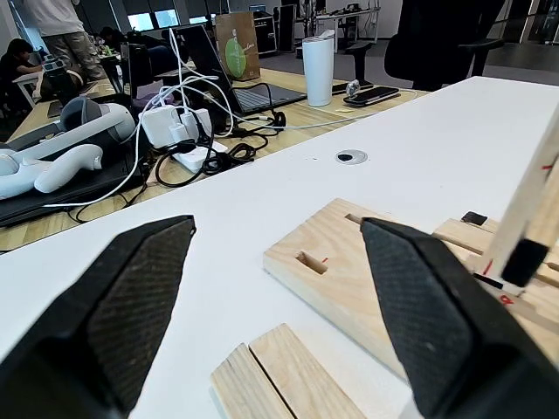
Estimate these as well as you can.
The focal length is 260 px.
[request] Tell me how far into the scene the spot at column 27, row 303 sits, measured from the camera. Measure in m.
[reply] 0.298
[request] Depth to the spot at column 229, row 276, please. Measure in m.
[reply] 0.299
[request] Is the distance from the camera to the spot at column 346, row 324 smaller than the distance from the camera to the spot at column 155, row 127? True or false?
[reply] true
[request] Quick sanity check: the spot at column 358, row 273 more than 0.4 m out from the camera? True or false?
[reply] false
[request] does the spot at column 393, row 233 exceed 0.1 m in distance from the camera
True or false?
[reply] false
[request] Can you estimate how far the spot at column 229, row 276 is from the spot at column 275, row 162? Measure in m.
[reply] 0.276
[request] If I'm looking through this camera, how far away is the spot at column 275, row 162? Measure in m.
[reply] 0.508
